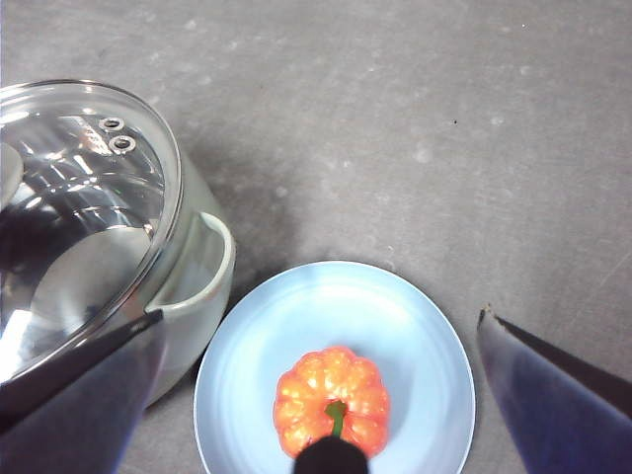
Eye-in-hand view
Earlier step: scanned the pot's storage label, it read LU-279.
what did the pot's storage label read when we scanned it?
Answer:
LU-279
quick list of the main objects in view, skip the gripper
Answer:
pot with glass lid, light blue plate, toy pumpkin, grey tabletop
Kindly provide the distance between the spot at (x=220, y=157) and the lid at (x=69, y=197).
Answer:
About 148 mm.
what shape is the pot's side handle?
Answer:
curved loop
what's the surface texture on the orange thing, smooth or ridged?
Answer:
ridged, with lobed segments
